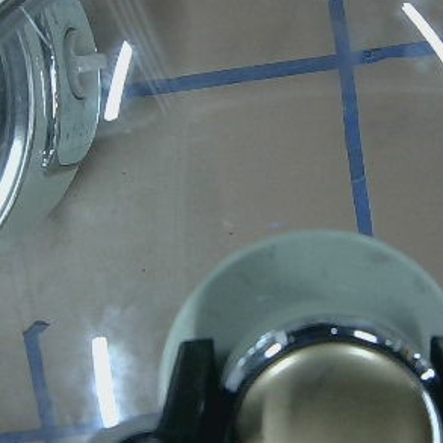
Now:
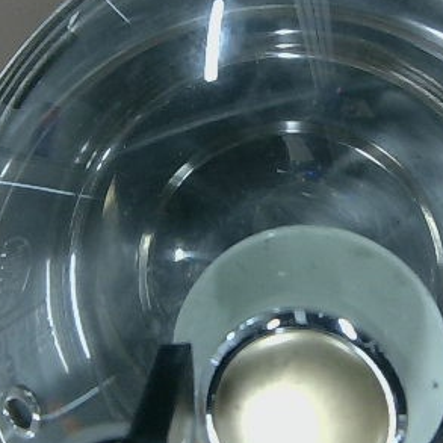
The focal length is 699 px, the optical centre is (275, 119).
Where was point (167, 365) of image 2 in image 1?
on the gripper
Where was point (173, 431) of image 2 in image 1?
on the gripper
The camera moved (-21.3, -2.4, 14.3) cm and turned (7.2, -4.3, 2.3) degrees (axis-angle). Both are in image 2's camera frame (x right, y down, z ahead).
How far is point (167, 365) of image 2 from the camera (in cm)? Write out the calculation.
Same point in image 1: it moves with the camera, so can't triangulate
Depth ≈ 14.1 cm
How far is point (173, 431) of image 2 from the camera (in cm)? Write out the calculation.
Same point in image 1: it moves with the camera, so can't triangulate
Depth ≈ 12.5 cm
